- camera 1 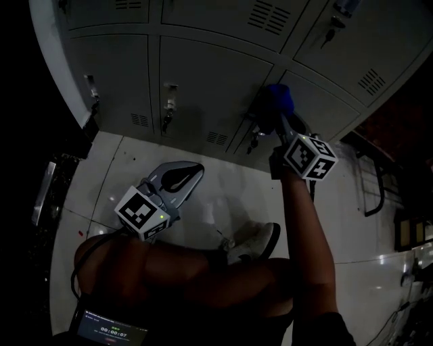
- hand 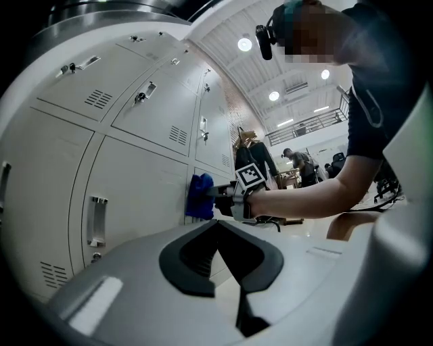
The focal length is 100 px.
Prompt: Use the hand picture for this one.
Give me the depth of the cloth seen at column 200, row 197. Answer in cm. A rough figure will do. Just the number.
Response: 31

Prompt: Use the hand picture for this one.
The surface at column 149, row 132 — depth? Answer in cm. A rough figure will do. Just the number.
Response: 27

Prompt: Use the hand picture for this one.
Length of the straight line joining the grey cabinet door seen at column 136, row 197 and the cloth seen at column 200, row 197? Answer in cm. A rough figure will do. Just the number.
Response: 18

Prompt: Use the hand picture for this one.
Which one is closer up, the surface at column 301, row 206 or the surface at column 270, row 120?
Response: surface at column 301, row 206

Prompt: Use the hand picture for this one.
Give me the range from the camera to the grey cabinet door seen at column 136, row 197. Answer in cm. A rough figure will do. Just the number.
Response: 20

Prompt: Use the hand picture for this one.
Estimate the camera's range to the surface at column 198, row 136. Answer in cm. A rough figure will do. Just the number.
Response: 43

